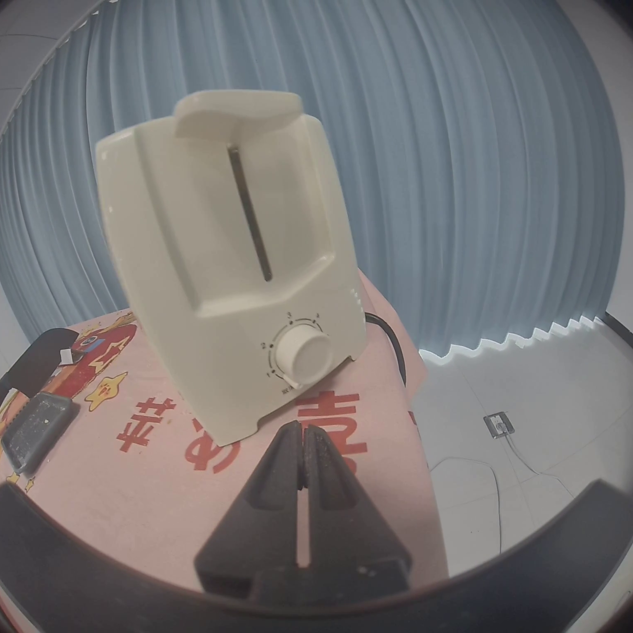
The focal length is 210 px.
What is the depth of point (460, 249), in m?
0.78
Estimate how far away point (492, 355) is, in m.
0.97
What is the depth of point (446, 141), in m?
0.56
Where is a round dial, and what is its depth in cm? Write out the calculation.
Pixel: (303, 350)
Edges: (279, 367), (330, 340)
Size in pixels = √((330 - 279)² + (367 - 340)²) = 58 px
Actual size ≈ 2.8 cm
Distance = focal length × actual size / size in pixels = 210 × 2.8 / 58 = 10.1 cm
